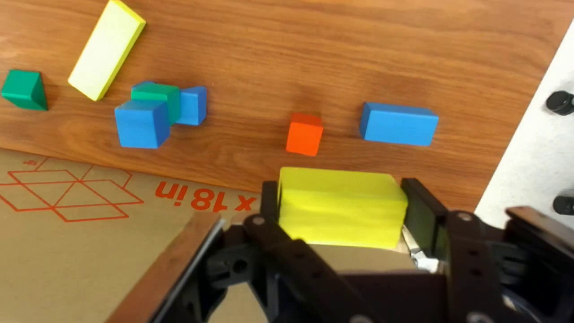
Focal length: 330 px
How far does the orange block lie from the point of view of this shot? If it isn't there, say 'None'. Measured from the camera, the orange block is 297 mm away.
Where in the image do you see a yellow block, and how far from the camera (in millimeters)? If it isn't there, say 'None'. (343, 208), 153 mm
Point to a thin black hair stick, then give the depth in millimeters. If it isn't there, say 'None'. None
